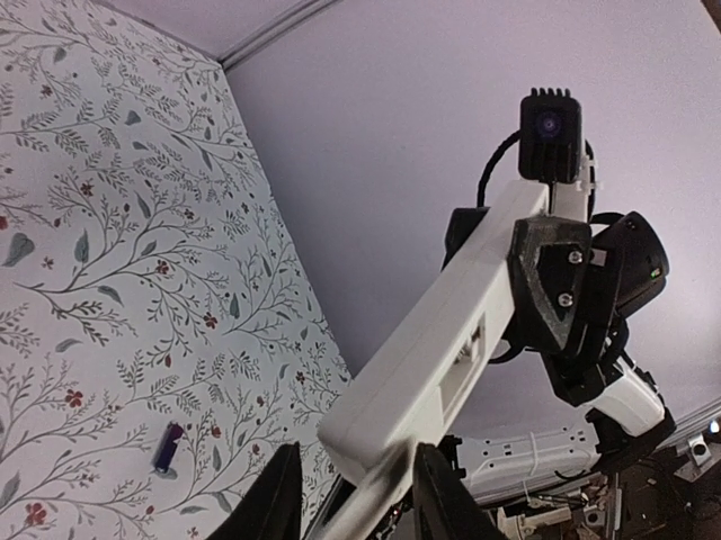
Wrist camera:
How long would a straight line from the spot at pixel <534, 347> to the spot at pixel <419, 160> be, in cm? Answer: 50.0 centimetres
Tell me how far into the scene the spot at pixel <534, 347> sits, measured from the camera. (Unit: cm) Answer: 16.5 centimetres
At what distance from the camera does the spot at pixel <362, 71> appear, in cm? Answer: 62.5 centimetres
What's the z-distance of the spot at pixel <320, 240> from the camera, in cm? Answer: 67.9 centimetres
